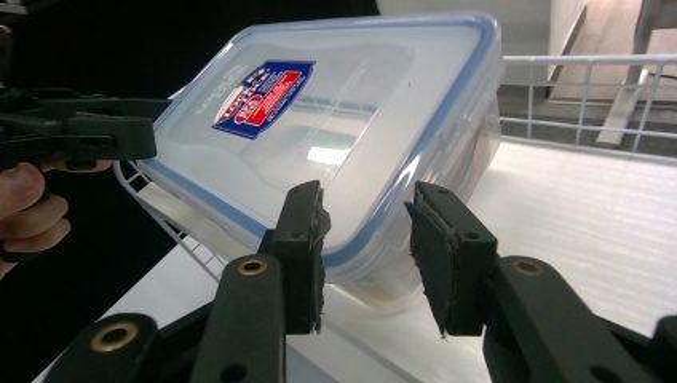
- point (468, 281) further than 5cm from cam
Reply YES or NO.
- YES
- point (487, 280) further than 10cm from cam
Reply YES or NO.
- NO
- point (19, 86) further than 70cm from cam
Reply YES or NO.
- YES
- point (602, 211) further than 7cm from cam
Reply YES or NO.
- YES
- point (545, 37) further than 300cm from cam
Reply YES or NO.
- NO
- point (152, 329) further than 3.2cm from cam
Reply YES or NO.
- YES
